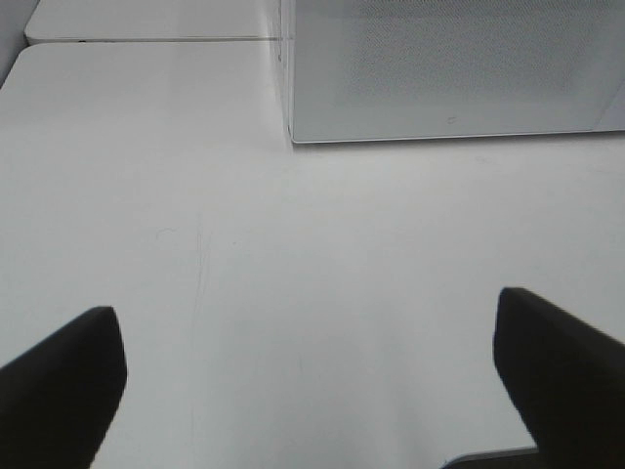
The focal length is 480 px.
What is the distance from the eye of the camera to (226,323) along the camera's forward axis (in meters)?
0.392

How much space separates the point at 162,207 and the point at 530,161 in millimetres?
399

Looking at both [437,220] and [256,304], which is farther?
[437,220]

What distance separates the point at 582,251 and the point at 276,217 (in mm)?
291

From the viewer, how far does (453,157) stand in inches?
21.23

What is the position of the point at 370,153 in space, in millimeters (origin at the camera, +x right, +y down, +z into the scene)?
(67, -66, 538)

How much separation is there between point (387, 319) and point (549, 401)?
0.306 metres

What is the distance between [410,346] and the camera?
386mm

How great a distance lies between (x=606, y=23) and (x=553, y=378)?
0.466m

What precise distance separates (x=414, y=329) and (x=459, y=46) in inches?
10.31

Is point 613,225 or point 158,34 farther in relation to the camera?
point 158,34

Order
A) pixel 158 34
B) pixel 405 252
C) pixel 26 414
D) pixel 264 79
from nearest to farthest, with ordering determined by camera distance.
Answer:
1. pixel 26 414
2. pixel 405 252
3. pixel 264 79
4. pixel 158 34

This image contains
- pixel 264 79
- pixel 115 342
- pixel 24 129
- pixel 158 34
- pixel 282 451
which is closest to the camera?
pixel 115 342

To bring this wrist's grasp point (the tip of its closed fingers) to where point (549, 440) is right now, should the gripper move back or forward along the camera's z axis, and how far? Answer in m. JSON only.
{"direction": "back", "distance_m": 0.020}

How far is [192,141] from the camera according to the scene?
540 millimetres

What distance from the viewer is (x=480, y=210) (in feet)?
1.601

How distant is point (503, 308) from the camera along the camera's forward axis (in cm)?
11.7

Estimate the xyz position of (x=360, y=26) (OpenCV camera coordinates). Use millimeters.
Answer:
(44, -164, 425)

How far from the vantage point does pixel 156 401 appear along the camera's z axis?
0.349 m

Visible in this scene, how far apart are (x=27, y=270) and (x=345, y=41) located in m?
0.341

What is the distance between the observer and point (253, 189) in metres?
0.495

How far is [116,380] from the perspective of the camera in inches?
4.56

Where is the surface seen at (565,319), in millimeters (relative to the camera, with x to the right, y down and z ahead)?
(53, 22, 100)

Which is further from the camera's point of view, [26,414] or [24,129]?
[24,129]

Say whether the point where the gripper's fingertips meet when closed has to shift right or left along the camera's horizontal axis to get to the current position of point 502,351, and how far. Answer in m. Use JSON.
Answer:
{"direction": "right", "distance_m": 0.047}

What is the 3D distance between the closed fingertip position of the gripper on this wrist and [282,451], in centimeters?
24.7

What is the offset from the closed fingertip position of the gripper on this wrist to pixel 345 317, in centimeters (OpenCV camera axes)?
(2.9, 5.5, 28.0)
